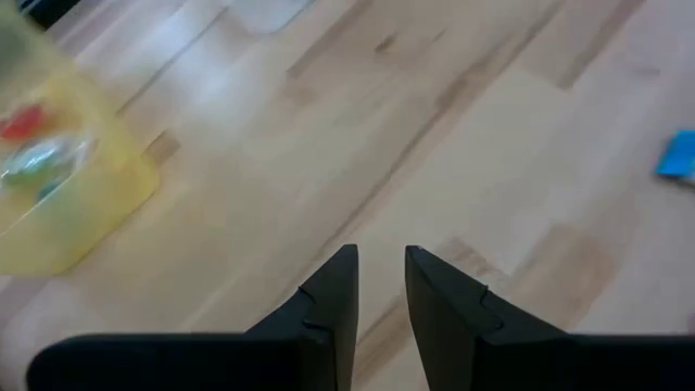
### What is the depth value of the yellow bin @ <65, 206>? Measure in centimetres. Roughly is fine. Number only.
21

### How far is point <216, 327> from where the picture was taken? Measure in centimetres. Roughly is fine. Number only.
23

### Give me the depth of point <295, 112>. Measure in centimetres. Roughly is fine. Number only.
27

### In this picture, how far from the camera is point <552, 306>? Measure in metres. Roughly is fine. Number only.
0.20

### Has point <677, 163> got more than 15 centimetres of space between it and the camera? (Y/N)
Y

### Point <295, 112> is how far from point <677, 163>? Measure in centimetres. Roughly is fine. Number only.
25

